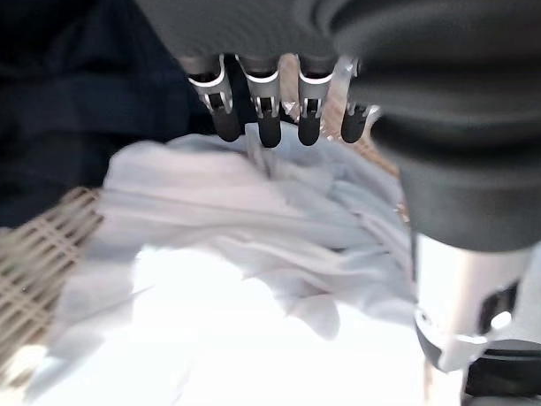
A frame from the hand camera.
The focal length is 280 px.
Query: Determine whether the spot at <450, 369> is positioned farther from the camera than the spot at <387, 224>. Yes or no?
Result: No.
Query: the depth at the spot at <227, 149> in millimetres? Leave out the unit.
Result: 186
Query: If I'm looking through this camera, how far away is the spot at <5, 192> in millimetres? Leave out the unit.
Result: 159
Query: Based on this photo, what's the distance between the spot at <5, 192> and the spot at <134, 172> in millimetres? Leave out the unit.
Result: 68
